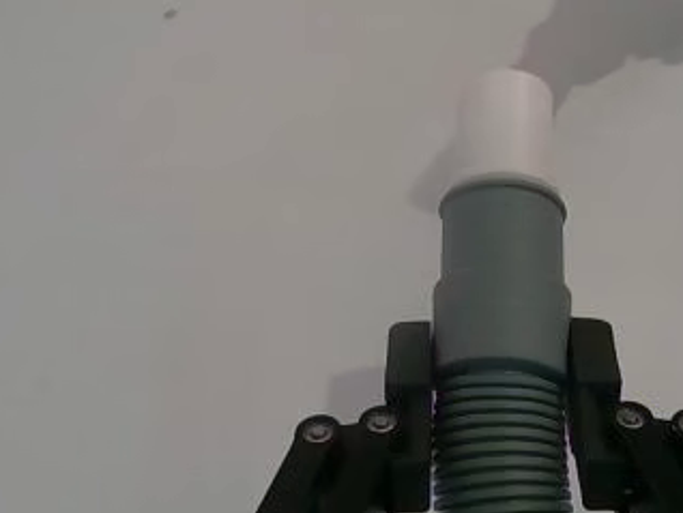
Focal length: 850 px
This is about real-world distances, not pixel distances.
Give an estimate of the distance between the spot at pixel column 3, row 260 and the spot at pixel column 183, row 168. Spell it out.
Seventy-four millimetres
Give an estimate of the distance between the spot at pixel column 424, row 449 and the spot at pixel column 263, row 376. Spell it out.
One hundred fifty-six millimetres
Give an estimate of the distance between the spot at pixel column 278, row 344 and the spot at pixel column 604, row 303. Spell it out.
One hundred fifteen millimetres
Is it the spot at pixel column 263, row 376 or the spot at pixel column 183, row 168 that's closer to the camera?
The spot at pixel column 263, row 376
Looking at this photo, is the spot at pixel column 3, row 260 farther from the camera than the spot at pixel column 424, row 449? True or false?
True
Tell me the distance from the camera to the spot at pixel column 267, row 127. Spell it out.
Three hundred fifty millimetres
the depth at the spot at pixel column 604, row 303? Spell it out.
Two hundred eighty-five millimetres
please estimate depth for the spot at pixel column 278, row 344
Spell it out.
Three hundred four millimetres
